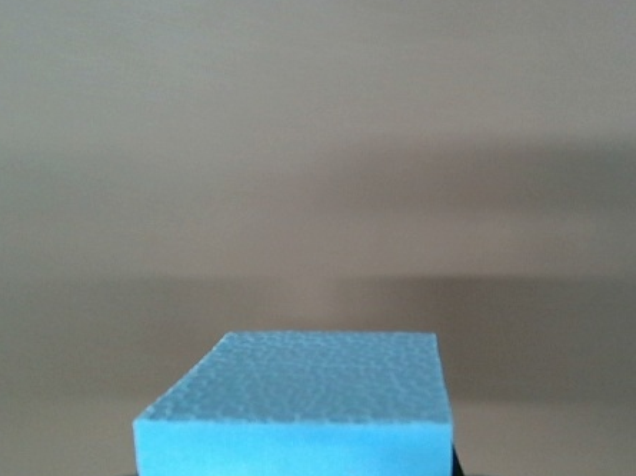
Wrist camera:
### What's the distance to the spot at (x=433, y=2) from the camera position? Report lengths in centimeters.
Its depth is about 22.6 centimeters.

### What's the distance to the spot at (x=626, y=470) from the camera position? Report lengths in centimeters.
Its depth is about 27.2 centimeters.

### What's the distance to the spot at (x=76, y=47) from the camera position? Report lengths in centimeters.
Its depth is about 25.1 centimeters.

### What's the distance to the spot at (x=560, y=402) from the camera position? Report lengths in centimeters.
Its depth is about 26.6 centimeters.

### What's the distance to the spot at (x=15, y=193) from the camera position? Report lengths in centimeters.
Its depth is about 27.3 centimeters.

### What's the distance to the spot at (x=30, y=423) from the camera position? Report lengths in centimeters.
Its depth is about 30.8 centimeters.

